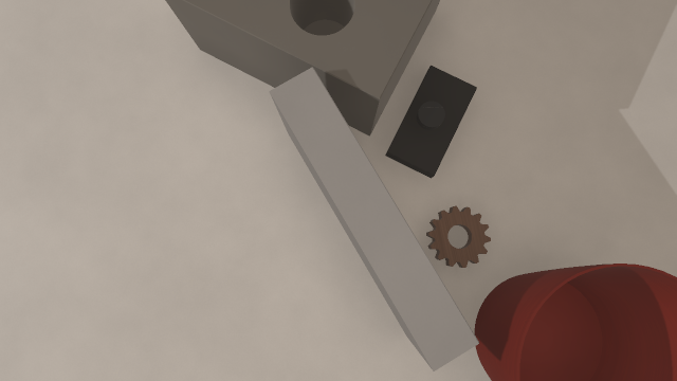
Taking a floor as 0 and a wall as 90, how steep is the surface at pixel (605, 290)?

84 deg

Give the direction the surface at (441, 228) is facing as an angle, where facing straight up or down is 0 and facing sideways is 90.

1 deg

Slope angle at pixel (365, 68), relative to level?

0 deg

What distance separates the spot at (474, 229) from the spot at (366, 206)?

0.106 m

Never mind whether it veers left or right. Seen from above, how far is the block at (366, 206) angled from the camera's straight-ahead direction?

29 deg

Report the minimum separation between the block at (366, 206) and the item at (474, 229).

0.016 m

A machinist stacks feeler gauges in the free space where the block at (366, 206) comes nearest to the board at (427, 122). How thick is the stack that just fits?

0.024 m

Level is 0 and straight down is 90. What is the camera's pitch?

83 deg

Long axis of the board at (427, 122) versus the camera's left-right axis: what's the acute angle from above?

63 deg

